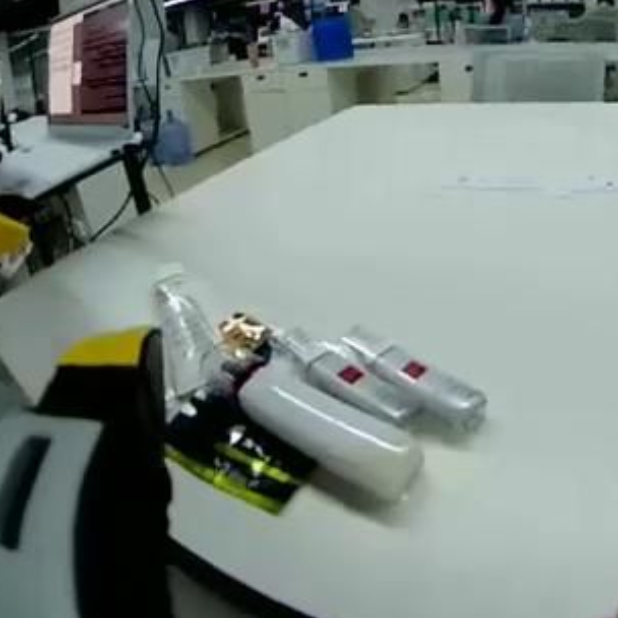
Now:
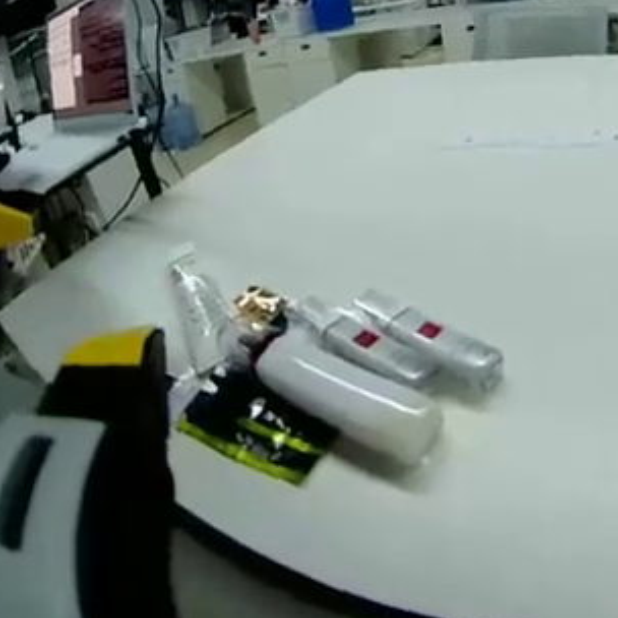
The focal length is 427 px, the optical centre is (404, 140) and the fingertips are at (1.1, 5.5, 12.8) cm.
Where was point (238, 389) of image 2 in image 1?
[218, 414]
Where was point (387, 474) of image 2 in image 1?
[364, 508]
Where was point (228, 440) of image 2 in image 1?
[206, 464]
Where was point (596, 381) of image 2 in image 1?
[580, 425]
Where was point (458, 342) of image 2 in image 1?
[442, 383]
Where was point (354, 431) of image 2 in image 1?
[334, 464]
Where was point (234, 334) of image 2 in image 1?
[217, 360]
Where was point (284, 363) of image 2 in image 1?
[266, 392]
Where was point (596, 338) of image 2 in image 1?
[581, 384]
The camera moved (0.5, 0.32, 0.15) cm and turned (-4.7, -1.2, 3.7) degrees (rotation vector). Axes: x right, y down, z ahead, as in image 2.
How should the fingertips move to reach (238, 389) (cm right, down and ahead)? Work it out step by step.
Same point in image 1: (218, 414)
Lens distortion: too large to triangulate
Depth by eye ≈ 25.8 cm
Right of the camera ≈ -12.1 cm
Down from the camera ≈ 18.3 cm
Offset = (right, down, depth) − fingertips = (-12.1, 18.3, 25.8) − (1.1, 5.5, 12.8) = (-13.2, 12.8, 13.0) cm
If I closed now, would that point be between the fingertips? no
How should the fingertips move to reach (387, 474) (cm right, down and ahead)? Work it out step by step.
Same point in image 1: (364, 508)
Lens distortion: too large to triangulate
Depth by eye ≈ 18.8 cm
Right of the camera ≈ -1.0 cm
Down from the camera ≈ 19.1 cm
Offset = (right, down, depth) − fingertips = (-1.0, 19.1, 18.8) − (1.1, 5.5, 12.8) = (-2.1, 13.6, 6.0) cm
If I closed now, would that point be between the fingertips? no
